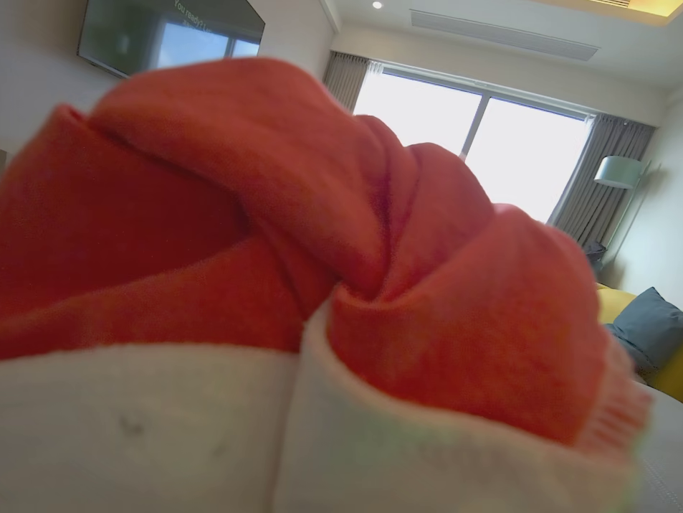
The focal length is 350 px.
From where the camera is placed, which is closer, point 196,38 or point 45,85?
point 45,85

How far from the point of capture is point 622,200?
10.543 ft

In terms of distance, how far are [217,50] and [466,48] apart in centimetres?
243.4

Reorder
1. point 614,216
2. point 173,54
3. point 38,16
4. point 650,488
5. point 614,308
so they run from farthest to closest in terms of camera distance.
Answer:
point 614,216 > point 614,308 > point 173,54 > point 38,16 > point 650,488

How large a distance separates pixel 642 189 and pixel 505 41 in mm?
1665

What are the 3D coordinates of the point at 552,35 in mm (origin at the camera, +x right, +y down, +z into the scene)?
(1700, -1790, 3041)

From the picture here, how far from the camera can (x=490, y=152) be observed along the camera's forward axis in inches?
140.96

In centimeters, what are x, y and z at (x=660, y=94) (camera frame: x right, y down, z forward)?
(262.2, -133.8, 314.9)

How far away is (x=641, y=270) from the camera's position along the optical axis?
2634mm

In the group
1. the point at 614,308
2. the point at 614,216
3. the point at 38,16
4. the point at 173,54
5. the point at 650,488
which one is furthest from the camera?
the point at 614,216

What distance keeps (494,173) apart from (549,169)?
453 mm

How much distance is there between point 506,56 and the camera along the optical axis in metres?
3.329

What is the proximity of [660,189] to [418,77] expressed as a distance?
2172 millimetres

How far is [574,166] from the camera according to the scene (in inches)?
131.99

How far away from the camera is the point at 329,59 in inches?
140.65

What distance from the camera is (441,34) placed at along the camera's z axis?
341.5 centimetres

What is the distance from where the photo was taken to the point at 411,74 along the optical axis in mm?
3615

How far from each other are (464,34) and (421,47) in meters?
0.381

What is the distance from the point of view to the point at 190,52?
1.783 metres

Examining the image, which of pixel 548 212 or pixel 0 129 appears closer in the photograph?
pixel 0 129

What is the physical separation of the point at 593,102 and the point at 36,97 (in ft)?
12.939

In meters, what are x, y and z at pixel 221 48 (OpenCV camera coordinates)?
(-0.691, -1.206, 1.984)

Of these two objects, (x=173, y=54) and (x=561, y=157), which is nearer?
(x=173, y=54)
